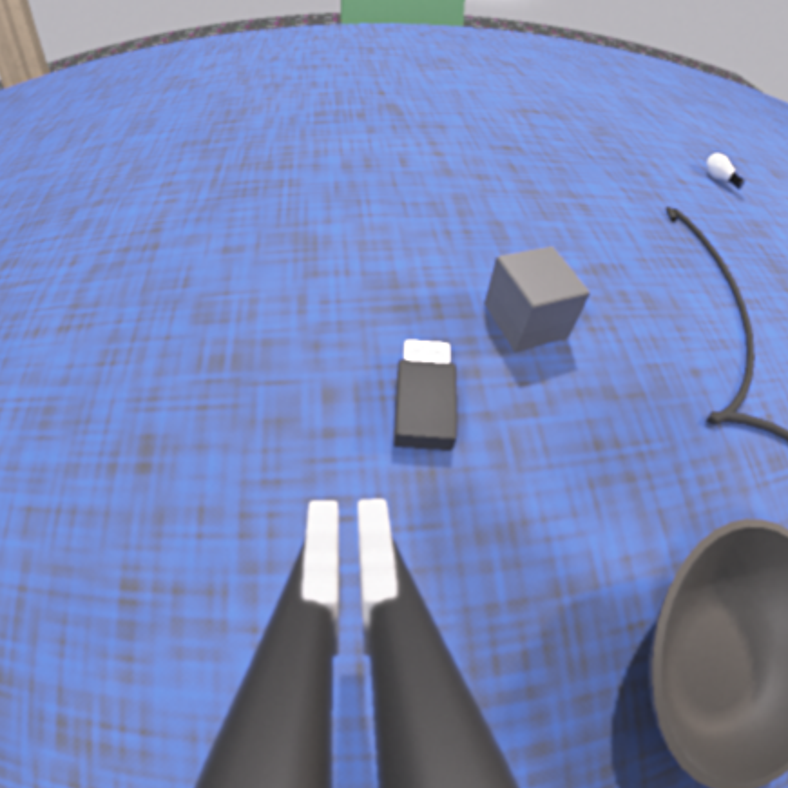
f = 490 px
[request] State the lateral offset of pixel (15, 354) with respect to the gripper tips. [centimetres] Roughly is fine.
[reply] left by 16
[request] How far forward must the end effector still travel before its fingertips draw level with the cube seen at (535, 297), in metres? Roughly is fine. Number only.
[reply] 0.08
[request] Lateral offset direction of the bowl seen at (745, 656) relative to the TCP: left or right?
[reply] right
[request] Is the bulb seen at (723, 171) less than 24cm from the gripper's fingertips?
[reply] no
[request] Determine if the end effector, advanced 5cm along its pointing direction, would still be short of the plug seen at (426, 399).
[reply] yes
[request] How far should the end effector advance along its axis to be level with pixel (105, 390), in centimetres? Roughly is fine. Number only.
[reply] 9
